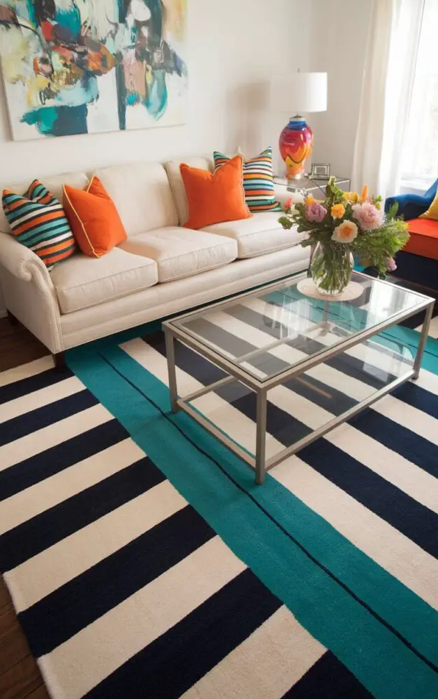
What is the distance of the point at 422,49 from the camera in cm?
400

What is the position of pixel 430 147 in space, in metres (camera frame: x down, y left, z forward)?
(-1.65, -1.72, 4.20)

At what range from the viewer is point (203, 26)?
3.63m

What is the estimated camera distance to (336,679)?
1.40 meters

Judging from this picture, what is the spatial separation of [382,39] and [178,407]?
134 inches

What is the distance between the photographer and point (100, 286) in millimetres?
2731

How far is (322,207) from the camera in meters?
2.25

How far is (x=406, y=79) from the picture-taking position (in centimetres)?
402

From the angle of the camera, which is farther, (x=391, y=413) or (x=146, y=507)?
(x=391, y=413)

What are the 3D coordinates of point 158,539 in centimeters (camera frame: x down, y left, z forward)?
(67, 21, 181)

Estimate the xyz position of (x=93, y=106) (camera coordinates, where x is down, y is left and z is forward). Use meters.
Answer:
(-1.54, 0.80, 3.27)

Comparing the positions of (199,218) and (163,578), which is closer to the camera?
(163,578)

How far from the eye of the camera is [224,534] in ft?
5.99

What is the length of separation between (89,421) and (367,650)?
1.49 m

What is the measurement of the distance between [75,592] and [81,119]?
2785 millimetres

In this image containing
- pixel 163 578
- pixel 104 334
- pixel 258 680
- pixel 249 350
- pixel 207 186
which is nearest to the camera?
pixel 258 680

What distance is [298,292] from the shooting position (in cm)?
257

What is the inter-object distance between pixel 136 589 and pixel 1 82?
2783 mm

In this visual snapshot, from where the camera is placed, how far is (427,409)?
2.44 m

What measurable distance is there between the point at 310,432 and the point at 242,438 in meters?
0.30

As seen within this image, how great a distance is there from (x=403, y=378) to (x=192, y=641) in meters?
1.61

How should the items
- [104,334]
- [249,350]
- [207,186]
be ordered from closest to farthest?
[249,350]
[104,334]
[207,186]
